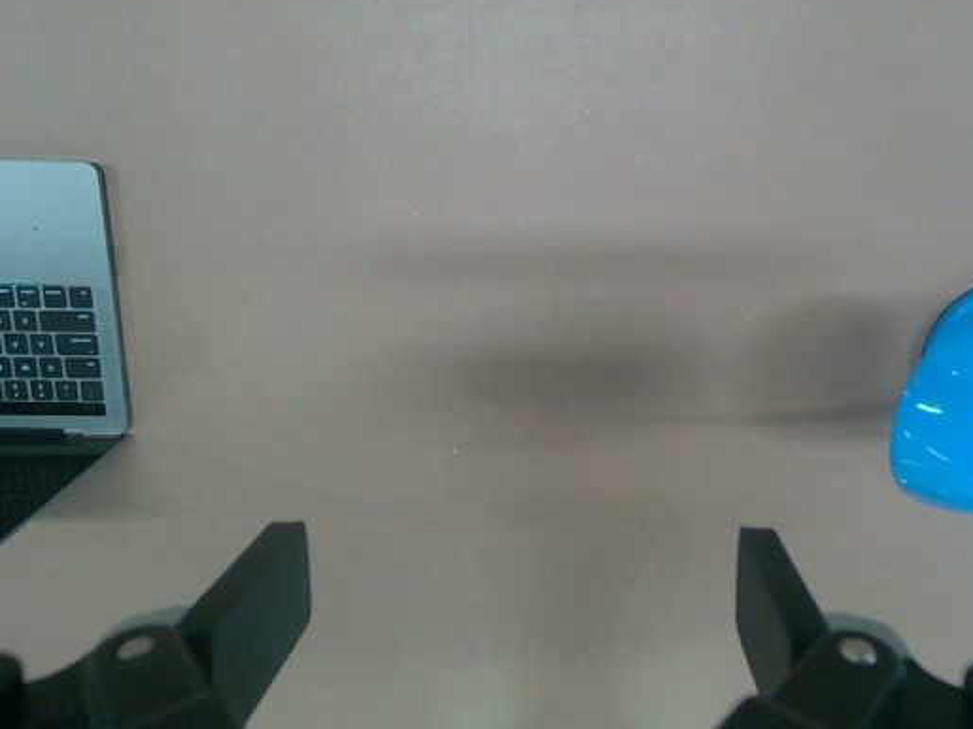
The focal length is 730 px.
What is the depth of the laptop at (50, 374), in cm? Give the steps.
Real span ≈ 23.7 cm
Edge pixels: (50, 161), (50, 497)
Span in the image = 497 − 161 = 336 px
Distance from the camera = focal length × real span ÷ span in the image = 730 × 23.7 ÷ 336 = 51.5 cm
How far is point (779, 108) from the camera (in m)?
0.543
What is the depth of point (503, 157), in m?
0.542
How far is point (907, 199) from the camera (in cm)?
56.1
